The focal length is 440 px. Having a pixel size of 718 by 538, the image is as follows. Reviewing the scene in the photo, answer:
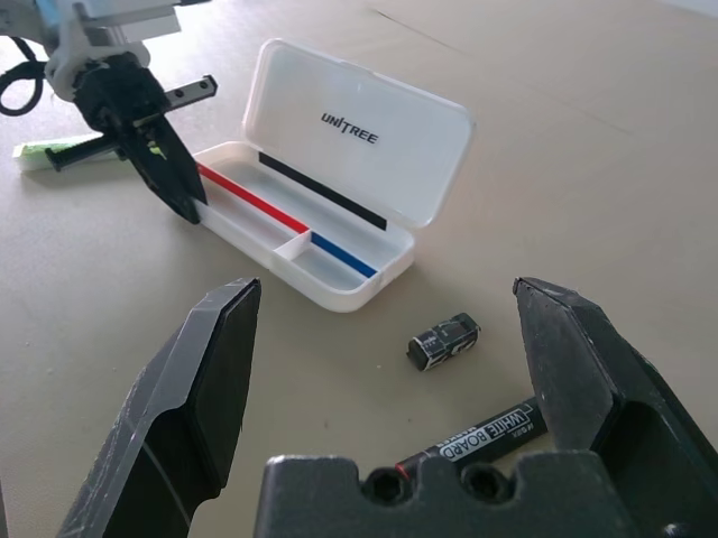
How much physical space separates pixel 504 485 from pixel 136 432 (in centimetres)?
5.7

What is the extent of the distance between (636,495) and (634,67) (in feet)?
2.292

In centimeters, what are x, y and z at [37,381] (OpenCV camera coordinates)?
(-16.6, 5.9, 23.1)

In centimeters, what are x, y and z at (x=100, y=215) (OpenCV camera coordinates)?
(-19.0, -4.1, 33.1)

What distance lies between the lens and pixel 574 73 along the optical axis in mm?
573

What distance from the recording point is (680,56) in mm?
635

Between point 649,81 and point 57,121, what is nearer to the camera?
point 57,121

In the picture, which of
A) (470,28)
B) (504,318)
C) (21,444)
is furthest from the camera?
(470,28)

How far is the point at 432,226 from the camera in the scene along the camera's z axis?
340 mm

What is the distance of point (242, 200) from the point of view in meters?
0.350

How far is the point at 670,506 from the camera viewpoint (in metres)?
0.068

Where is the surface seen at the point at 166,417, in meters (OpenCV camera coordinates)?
(-0.032, 0.025, 0.075)

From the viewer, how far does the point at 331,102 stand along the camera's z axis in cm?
32.6

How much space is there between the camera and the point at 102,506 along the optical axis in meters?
0.062

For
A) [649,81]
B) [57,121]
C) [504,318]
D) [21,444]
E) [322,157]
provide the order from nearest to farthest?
[21,444] → [504,318] → [322,157] → [57,121] → [649,81]

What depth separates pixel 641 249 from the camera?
0.329 m

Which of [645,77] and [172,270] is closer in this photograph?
[172,270]

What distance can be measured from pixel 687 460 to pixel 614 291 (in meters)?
0.265

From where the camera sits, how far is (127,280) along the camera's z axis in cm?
28.5

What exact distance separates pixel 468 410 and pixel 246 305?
0.166 m

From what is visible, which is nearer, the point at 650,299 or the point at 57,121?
the point at 650,299

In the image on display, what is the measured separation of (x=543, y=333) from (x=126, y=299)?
9.96 inches

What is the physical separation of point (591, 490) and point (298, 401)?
7.50 inches
